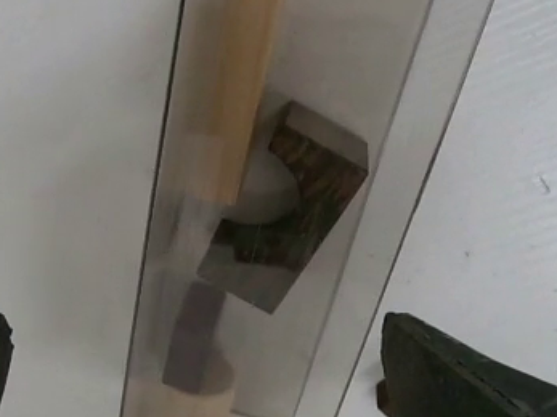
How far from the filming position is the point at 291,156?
186 mm

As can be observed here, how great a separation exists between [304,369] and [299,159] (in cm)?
10.8

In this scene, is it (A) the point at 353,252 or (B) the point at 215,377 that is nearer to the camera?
(A) the point at 353,252

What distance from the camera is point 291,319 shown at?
9.74 inches

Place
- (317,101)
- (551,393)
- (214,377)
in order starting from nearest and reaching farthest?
(551,393), (317,101), (214,377)

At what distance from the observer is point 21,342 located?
0.872ft

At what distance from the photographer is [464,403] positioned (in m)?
0.102

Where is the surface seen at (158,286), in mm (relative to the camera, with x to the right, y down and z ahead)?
(-48, 31, 247)

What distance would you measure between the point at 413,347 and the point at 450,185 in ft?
0.338

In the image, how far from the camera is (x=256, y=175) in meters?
0.218

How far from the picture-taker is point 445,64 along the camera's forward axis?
0.204 m

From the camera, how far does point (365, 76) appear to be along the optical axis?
0.207 meters

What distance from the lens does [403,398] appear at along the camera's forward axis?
0.440 feet

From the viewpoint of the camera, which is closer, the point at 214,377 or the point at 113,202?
the point at 113,202

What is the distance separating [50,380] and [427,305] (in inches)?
6.64

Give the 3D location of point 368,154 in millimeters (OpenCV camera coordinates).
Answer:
(29, -18, 215)

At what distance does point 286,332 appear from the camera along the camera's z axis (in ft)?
0.820

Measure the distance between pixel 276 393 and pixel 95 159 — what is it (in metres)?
0.123

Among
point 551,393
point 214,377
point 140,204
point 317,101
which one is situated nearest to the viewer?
point 551,393

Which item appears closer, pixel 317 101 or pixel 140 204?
pixel 317 101

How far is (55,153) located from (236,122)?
0.238ft

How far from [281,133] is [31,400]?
0.611 feet

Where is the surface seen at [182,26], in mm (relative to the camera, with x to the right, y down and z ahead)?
(-31, -59, 206)
